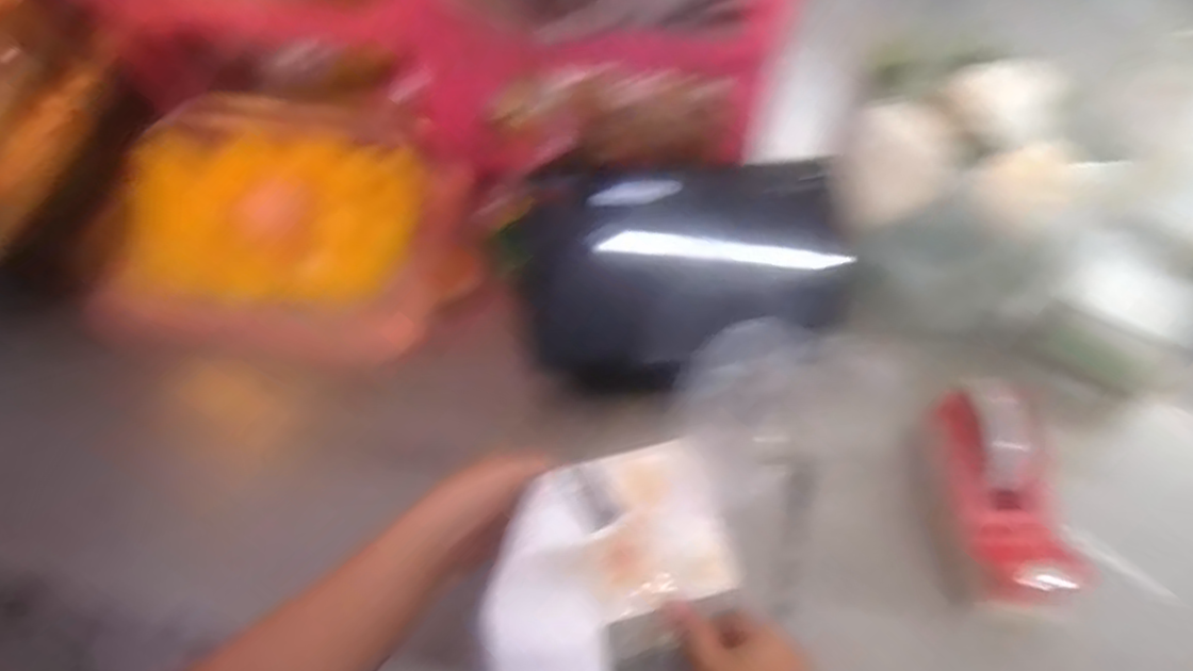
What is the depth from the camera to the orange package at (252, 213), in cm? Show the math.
Edges: (87, 234), (456, 234)
True span across the line of sight ≈ 35.6 cm
Span in the image = 456 − 87 = 369 px
Focal length ≈ 780 px
Depth = focal length × true span ÷ span in the image = 780 × 35.6 ÷ 369 = 75.3 cm
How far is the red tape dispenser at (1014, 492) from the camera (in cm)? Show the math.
Edges: (961, 383), (1038, 603)
True span across the line of sight ≈ 17.1 cm
Span in the image = √((1038 − 961)² + (603 − 383)²) = 233 px
Depth = focal length × true span ÷ span in the image = 780 × 17.1 ÷ 233 = 57.2 cm
